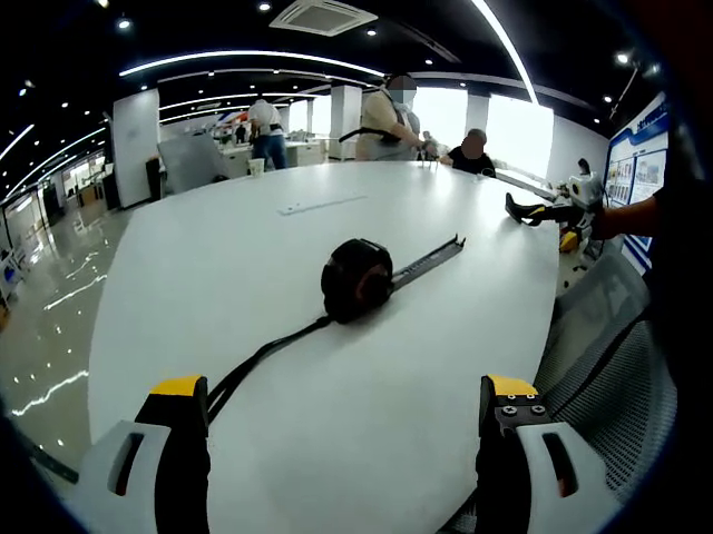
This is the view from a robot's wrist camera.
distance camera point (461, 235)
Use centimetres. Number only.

52.6

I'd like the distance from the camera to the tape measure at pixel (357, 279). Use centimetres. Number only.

23.5

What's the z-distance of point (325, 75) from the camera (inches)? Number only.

165.0

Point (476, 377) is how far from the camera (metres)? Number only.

0.214

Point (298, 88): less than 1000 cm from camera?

Yes

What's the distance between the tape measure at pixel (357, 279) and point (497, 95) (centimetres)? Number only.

583.9

